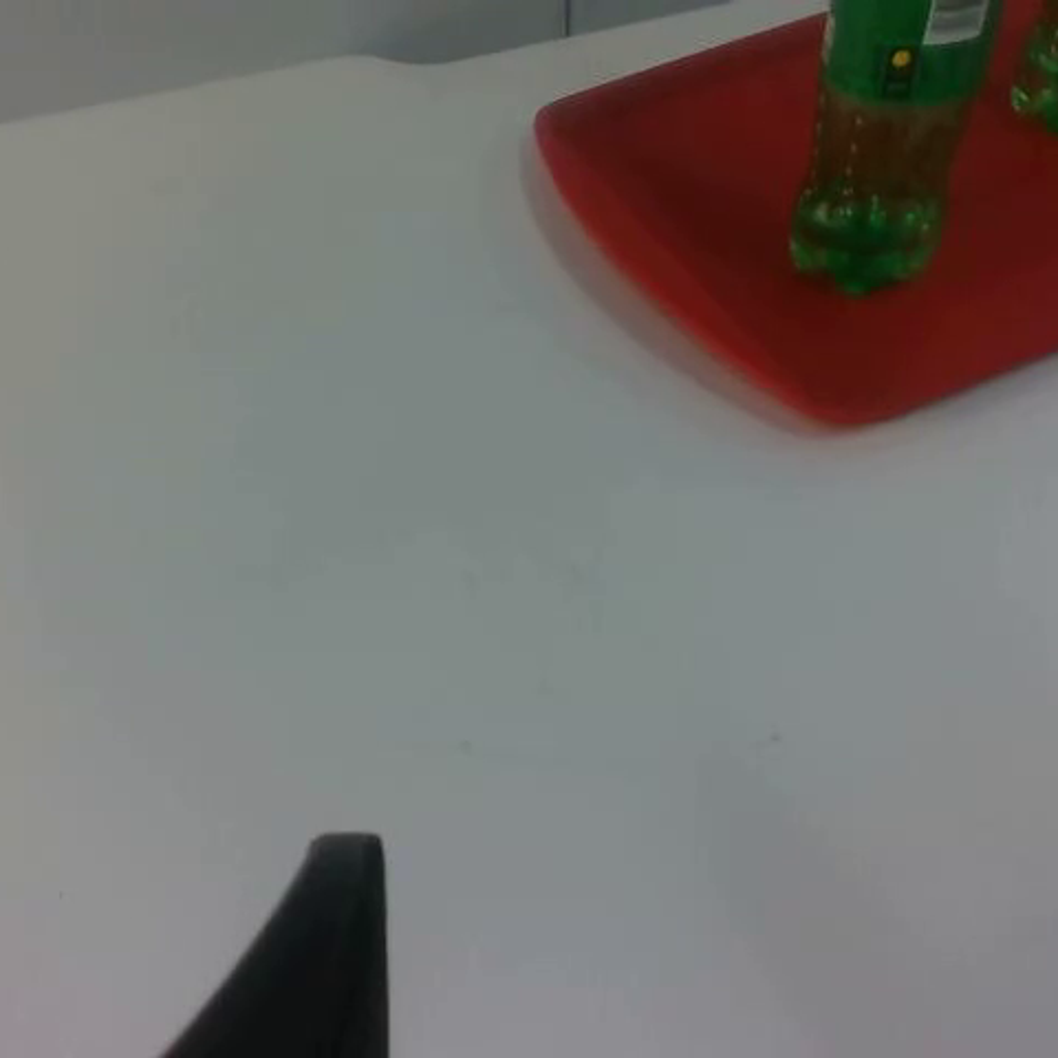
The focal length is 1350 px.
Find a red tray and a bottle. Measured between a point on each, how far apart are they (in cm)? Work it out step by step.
Red tray: pixel (679, 159), depth ≈ 65.4 cm
Bottle: pixel (904, 60), depth ≈ 49.5 cm
Gap in the image plane ≈ 5.2 cm
Depth gap = 65.4 - 49.5 = 15.9 cm
Distance = sqrt(gap in the image plane^2 + depth gap^2) = sqrt(5.2^2 + 15.9^2) = 16.7 cm
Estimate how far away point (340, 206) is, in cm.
65.5
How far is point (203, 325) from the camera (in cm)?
60.2
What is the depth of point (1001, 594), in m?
0.484
